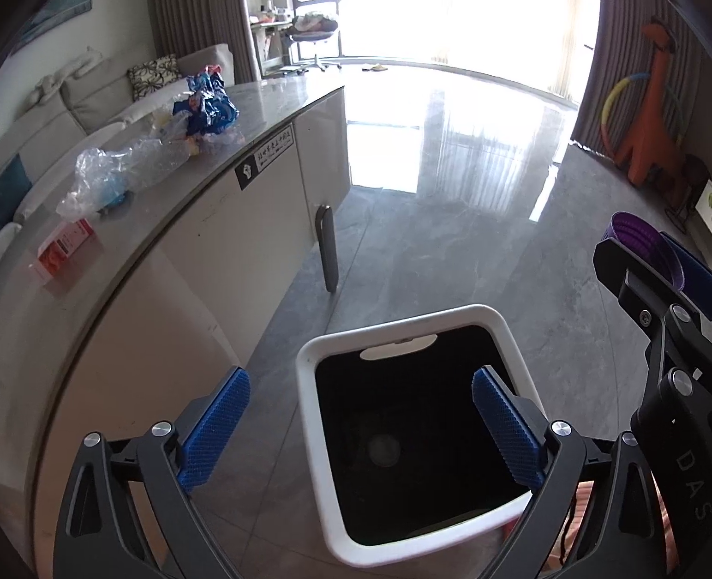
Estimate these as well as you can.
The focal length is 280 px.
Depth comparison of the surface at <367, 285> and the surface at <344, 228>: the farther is the surface at <344, 228>.
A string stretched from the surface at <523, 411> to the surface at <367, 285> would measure 22 inches.
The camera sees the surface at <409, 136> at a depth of 46 inches.
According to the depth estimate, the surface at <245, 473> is 16 inches from the camera.
